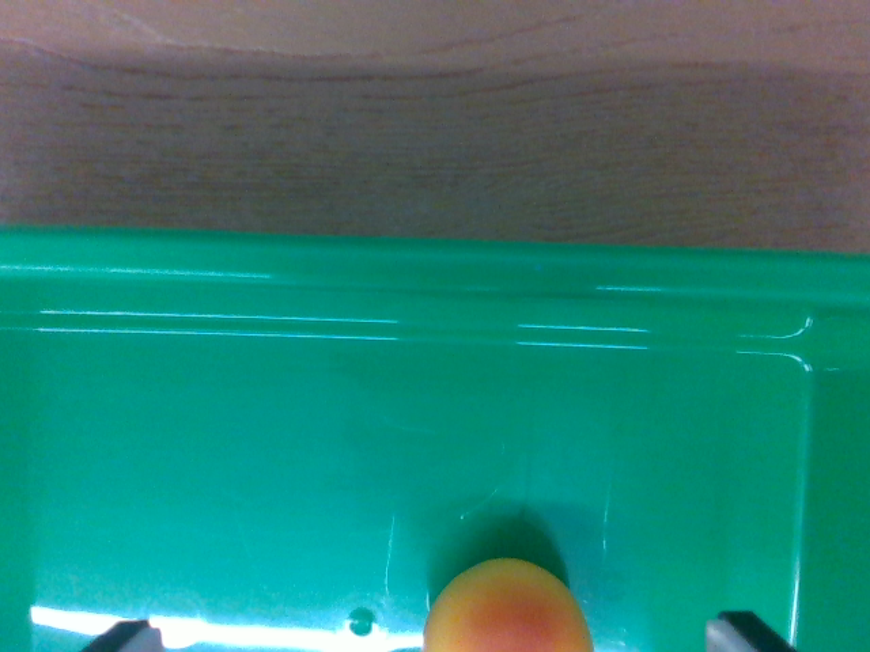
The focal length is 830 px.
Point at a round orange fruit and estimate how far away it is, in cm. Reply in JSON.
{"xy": [506, 605], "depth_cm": 29.2}
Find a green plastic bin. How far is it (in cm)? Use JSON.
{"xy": [267, 435], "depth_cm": 33.1}
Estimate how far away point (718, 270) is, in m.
0.195
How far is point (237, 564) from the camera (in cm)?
33.5
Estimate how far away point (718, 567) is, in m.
0.333
